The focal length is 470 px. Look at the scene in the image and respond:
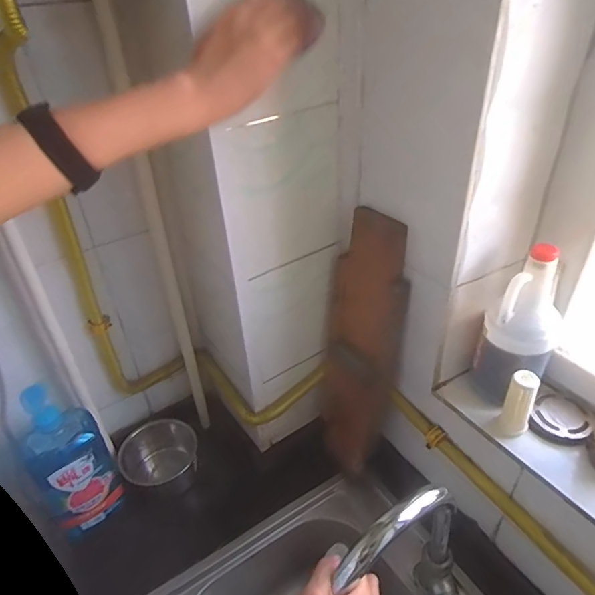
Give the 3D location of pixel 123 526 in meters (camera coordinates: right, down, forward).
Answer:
(-0.305, 0.401, 0.818)

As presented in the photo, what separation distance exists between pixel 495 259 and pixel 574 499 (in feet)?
0.984

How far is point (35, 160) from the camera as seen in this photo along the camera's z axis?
13.94 inches

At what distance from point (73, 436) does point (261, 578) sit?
1.312ft

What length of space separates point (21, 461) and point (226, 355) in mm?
332

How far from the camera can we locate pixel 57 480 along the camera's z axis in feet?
2.210

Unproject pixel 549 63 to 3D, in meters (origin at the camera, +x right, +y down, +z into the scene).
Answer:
(0.265, -0.246, 0.493)

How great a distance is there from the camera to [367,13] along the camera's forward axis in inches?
20.28

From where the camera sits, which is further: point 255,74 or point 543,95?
point 543,95

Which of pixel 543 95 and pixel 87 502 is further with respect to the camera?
pixel 87 502

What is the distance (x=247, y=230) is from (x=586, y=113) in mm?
397

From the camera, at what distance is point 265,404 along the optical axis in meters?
0.768

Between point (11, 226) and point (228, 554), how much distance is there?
23.04 inches

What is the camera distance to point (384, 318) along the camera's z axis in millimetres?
678

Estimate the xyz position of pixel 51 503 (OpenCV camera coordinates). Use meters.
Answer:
(-0.365, 0.307, 0.695)

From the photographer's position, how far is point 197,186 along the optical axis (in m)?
0.675

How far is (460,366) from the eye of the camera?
0.689 meters

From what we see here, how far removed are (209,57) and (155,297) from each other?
0.451m

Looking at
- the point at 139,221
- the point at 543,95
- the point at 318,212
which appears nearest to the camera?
the point at 543,95

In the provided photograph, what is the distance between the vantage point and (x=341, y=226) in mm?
656

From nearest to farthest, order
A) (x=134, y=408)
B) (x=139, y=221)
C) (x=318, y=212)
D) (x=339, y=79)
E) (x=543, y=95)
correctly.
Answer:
1. (x=543, y=95)
2. (x=339, y=79)
3. (x=318, y=212)
4. (x=139, y=221)
5. (x=134, y=408)

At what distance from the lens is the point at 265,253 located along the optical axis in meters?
0.624

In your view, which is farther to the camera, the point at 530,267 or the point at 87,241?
the point at 87,241
